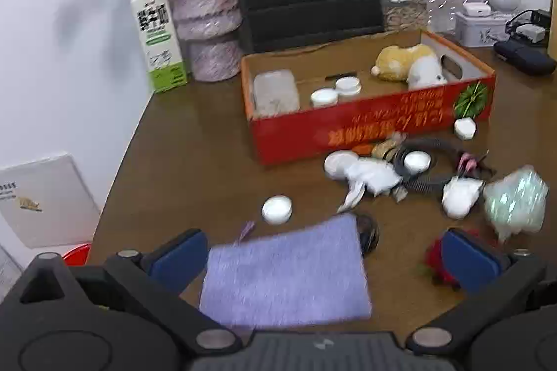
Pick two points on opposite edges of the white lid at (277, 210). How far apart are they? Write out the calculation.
Real size ≈ 3.4 cm
Edges: (260, 210), (293, 210)
Size in the image = 293 - 260 = 33 px
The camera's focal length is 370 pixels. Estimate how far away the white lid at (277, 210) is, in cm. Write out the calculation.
Distance = focal length × real size / size in the image = 370 × 3.4 / 33 = 38.1 cm
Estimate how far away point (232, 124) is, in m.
0.554
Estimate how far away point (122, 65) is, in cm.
75.4
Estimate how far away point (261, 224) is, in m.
0.373
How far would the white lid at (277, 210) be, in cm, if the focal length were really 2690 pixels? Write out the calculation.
Distance = focal length × real size / size in the image = 2690 × 3.4 / 33 = 277.2 cm
